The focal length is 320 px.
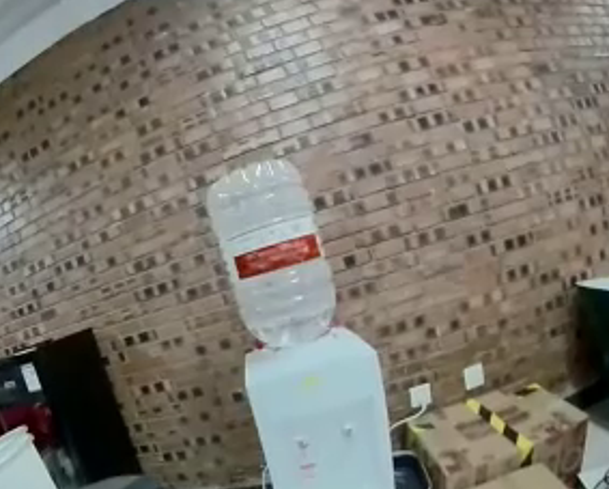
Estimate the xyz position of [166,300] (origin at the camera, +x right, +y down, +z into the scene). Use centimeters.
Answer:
(-53.6, 21.5, 120.4)

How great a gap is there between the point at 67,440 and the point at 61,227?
930mm

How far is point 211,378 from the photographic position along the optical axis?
1214mm

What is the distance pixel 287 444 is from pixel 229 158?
1.01m

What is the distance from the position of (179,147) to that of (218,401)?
3.469 feet

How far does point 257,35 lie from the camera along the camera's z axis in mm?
1284

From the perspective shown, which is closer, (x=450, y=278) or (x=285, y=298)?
(x=285, y=298)

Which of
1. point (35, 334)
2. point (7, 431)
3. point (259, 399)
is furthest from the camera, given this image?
point (35, 334)

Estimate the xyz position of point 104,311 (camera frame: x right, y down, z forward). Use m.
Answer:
(-0.829, 0.265, 1.169)

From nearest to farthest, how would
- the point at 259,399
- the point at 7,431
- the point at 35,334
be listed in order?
the point at 259,399 → the point at 7,431 → the point at 35,334

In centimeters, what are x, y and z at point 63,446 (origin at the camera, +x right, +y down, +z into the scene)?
(-78.1, 69.7, 75.0)

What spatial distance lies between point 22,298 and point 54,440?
2.538 ft

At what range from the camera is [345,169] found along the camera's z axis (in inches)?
51.30

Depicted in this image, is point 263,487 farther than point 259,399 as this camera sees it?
Yes

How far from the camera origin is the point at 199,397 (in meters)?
1.20

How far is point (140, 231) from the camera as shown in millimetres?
1201

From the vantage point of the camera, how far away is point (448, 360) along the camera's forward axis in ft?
4.37

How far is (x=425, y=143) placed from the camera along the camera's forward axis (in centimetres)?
134.0

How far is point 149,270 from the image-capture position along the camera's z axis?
120.0cm

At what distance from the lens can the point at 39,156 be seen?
1160 millimetres

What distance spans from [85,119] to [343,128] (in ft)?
3.50

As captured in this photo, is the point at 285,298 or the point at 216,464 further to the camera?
the point at 216,464

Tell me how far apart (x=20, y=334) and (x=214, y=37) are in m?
1.65
